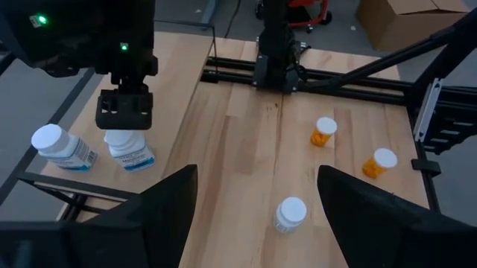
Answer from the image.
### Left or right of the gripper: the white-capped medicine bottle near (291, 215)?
right

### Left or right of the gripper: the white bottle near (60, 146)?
left

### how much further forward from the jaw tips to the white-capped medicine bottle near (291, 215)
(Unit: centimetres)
24.2 centimetres

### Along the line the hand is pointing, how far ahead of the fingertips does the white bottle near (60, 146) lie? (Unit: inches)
8.2 inches

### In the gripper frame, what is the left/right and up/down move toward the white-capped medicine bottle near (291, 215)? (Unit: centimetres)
right by 7.5 centimetres; down by 21.0 centimetres

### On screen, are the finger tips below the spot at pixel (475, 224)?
no

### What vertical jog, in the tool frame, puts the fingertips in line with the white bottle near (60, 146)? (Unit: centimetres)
down by 7.0 centimetres

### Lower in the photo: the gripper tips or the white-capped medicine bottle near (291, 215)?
the white-capped medicine bottle near (291, 215)

